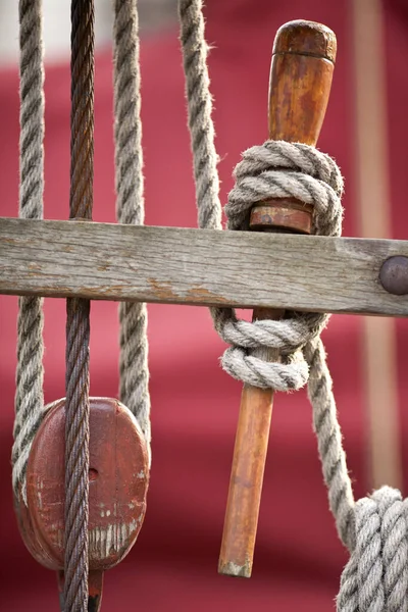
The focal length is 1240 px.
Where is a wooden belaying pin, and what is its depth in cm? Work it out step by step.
Position in the image: (284, 213)
Endpoints: (235, 572), (308, 21)
Size in pixels = sqrt((308 - 235)^2 + (572 - 21)^2) = 556 px
Actual size ≈ 39.5 cm
Depth = focal length * actual size / size in pixels = 1240 * 39.5 / 556 = 88.1 cm
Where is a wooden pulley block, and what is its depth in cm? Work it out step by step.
Position in the image: (103, 488)
Endpoints: (60, 575), (109, 398)
Size in pixels = sqrt((109 - 60)^2 + (575 - 398)^2) = 184 px
Actual size ≈ 13.3 cm
Depth = focal length * actual size / size in pixels = 1240 * 13.3 / 184 = 89.6 cm
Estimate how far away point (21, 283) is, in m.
0.870
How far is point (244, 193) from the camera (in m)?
0.888
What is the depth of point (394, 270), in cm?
87.0
